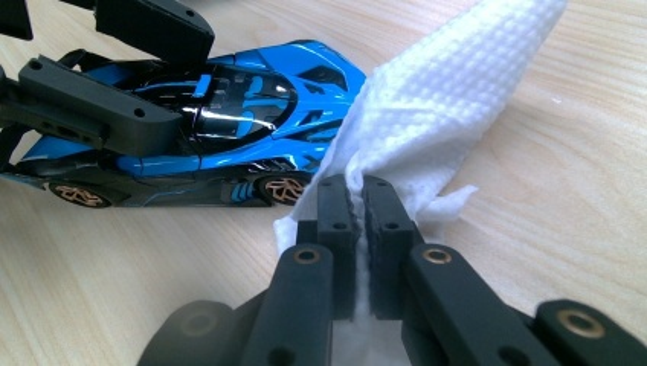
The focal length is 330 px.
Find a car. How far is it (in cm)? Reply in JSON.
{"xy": [261, 101], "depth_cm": 12.2}
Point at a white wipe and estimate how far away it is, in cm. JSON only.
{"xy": [432, 98], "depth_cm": 9.2}
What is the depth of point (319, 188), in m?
0.087
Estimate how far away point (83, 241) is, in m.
0.137
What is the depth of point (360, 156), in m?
0.090
